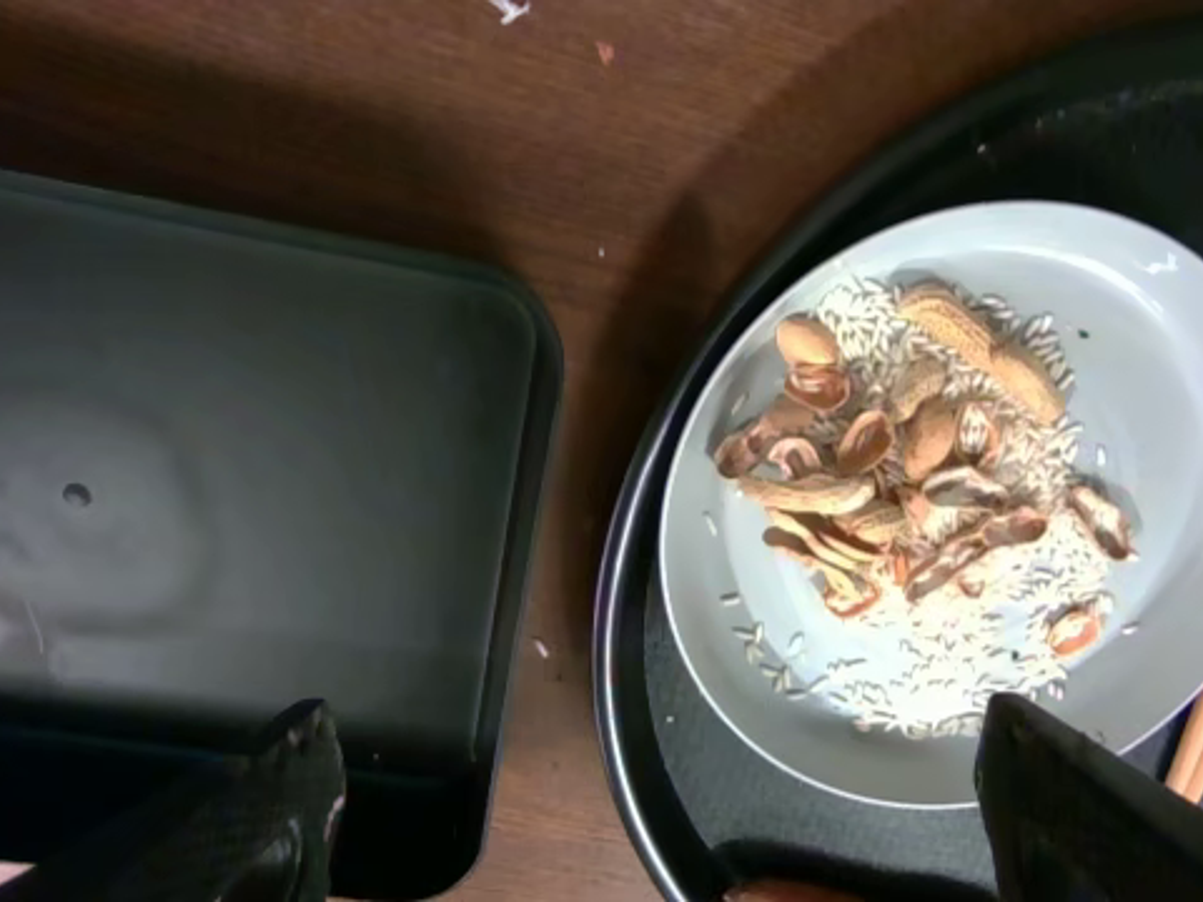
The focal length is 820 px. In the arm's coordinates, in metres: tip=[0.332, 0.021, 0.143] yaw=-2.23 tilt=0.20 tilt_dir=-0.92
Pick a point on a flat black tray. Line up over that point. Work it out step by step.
Flat black tray: pixel (166, 504)
Spot straight below the gripper: (639, 453)
Offset right in the image ≈ -0.137 m
Offset up in the image ≈ -0.020 m
Image right, in the arm's axes = (cos(yaw), sin(yaw)) = (cos(-2.23), sin(-2.23)) = (-0.612, -0.790)
Image up, in the arm's axes = (-sin(yaw), cos(yaw)) = (0.790, -0.612)
Move = offset right * image right + offset up * image up = -0.137 * (-0.612, -0.790) + (-0.020) * (0.790, -0.612) = (0.068, 0.120) m
New position = tip + move = (0.332, 0.021) + (0.068, 0.120) = (0.400, 0.141) m
Length of the move = sqrt(0.068^2 + 0.120^2) = 0.138 m
Already lined up (within 0.02 m)? 0.138 >= 0.02, so no
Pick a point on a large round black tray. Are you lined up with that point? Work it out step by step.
Large round black tray: pixel (642, 655)
Spot straight below the gripper: (639, 453)
Offset right in the image ≈ 0.002 m
Offset up in the image ≈ -0.069 m
Image right, in the arm's axes = (cos(yaw), sin(yaw)) = (cos(-2.23), sin(-2.23)) = (-0.612, -0.790)
Image up, in the arm's axes = (-sin(yaw), cos(yaw)) = (0.790, -0.612)
Move = offset right * image right + offset up * image up = 0.002 * (-0.612, -0.790) + (-0.069) * (0.790, -0.612) = (-0.056, 0.041) m
New position = tip + move = (0.332, 0.021) + (-0.056, 0.041) = (0.276, 0.062) m
Length of the move = sqrt((-0.056)^2 + 0.041^2) = 0.069 m
Lined up (within 0.02 m)? 0.069 >= 0.02, so no
